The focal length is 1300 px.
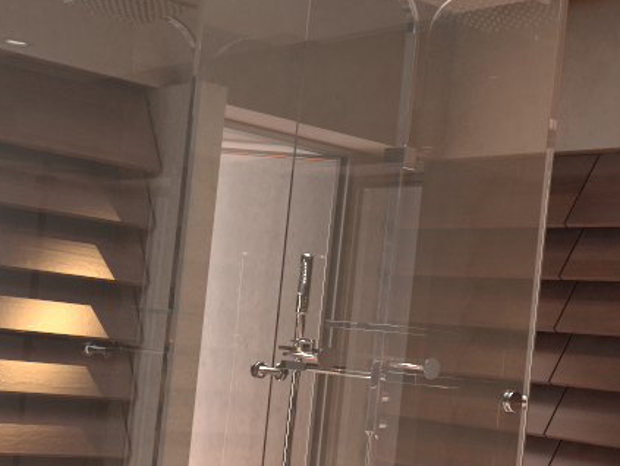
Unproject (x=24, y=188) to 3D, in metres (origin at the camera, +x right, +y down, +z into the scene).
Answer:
(-0.64, -0.10, 2.95)

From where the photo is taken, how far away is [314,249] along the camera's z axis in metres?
2.33

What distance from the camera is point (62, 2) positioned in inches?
119

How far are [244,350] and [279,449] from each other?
193 mm

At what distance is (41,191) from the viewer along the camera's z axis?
9.75 ft

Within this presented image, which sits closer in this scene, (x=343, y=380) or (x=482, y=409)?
(x=343, y=380)

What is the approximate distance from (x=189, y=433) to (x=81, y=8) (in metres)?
1.26

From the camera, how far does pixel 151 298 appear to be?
3149 mm

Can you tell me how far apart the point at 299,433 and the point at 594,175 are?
2.69 metres

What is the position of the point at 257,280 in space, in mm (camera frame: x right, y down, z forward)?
(-90, 83, 2247)

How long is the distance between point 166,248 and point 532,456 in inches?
80.5

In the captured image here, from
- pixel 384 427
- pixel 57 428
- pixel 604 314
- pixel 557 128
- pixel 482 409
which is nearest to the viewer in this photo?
pixel 384 427

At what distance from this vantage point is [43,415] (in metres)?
2.97

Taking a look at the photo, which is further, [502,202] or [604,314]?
[604,314]

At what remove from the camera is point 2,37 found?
2.92 metres

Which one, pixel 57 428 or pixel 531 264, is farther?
pixel 57 428

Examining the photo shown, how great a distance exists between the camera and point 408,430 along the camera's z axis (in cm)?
247

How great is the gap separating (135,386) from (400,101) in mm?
1075

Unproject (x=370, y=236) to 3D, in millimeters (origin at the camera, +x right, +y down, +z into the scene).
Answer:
(112, 7, 2409)

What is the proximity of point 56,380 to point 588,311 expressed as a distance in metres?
2.21

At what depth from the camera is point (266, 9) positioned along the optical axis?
226 centimetres

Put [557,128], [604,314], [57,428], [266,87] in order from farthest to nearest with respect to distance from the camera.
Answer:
[557,128]
[604,314]
[57,428]
[266,87]

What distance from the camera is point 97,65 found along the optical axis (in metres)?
3.07
